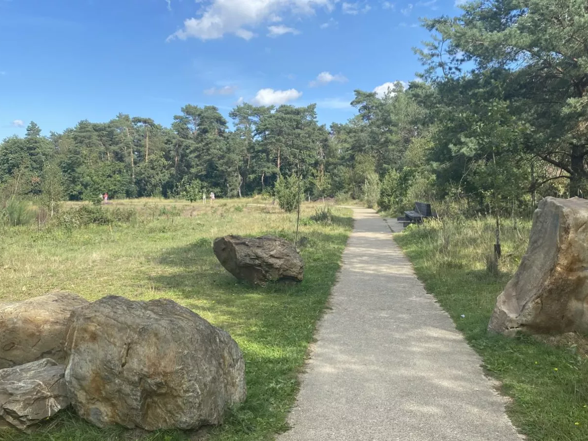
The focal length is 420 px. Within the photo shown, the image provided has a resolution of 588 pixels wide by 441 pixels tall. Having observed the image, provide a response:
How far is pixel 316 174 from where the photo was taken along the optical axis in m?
36.7

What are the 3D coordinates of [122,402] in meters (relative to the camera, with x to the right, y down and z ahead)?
(-1.27, 1.36, 3.16)

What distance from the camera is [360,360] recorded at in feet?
15.7

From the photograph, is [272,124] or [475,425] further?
[272,124]

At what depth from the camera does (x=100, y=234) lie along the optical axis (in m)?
17.8

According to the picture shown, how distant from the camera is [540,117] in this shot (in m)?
14.5

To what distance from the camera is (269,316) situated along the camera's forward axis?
21.7 feet

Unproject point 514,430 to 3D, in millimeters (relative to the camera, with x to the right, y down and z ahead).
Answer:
(1728, 1640, 3271)

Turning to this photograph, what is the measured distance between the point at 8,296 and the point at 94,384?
6.00m

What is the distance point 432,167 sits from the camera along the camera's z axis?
716 inches

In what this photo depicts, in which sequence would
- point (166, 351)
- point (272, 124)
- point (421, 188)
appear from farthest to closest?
point (272, 124), point (421, 188), point (166, 351)

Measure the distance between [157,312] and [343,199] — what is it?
174 ft

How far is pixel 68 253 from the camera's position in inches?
514

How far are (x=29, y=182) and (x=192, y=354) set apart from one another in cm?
5042

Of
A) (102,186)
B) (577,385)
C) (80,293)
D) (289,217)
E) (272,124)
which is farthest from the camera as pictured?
(272,124)

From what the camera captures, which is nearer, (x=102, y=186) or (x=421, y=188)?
(x=421, y=188)

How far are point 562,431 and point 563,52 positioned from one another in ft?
42.8

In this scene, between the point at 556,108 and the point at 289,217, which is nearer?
the point at 556,108

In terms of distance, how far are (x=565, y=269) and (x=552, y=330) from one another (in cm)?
79

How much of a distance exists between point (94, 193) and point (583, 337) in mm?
43546

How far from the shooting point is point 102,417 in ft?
10.5

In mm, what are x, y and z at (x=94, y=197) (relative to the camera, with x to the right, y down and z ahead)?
(-13762, -1622, 29307)

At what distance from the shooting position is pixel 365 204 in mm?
46829
